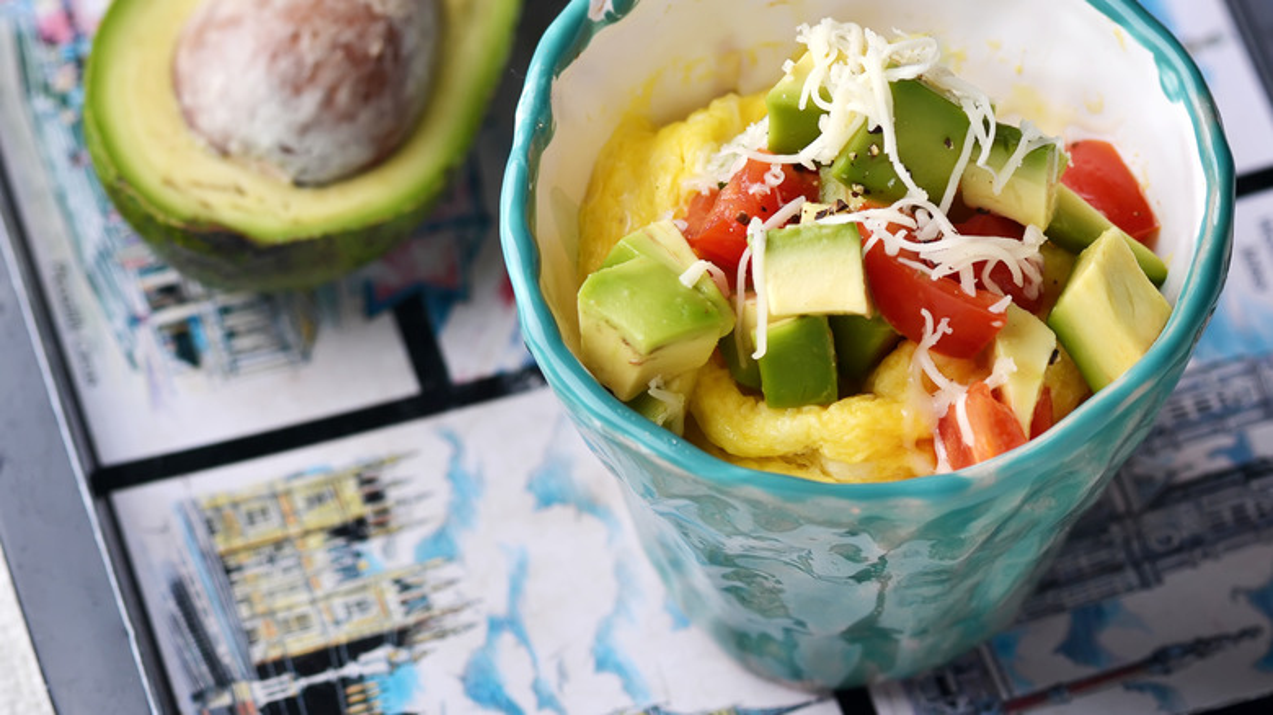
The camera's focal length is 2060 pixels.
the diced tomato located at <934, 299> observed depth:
10.0 inches
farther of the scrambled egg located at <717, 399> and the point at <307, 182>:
the point at <307, 182>
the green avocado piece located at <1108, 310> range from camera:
10.0 inches
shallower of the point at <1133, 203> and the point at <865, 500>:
the point at <865, 500>
